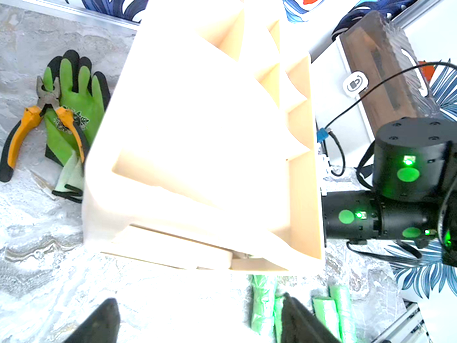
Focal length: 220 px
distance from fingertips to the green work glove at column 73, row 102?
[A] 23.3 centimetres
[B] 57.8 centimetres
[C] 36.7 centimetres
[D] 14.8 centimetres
[C] 36.7 centimetres
